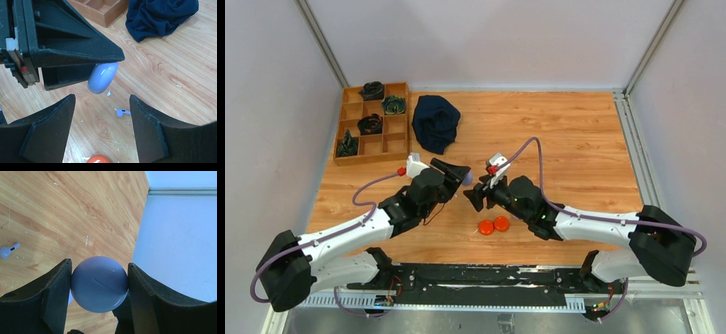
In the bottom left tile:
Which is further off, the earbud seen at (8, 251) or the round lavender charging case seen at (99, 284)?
earbud
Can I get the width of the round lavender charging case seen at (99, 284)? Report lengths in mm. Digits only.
46
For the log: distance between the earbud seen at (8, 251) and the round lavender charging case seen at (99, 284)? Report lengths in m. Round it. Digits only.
0.16
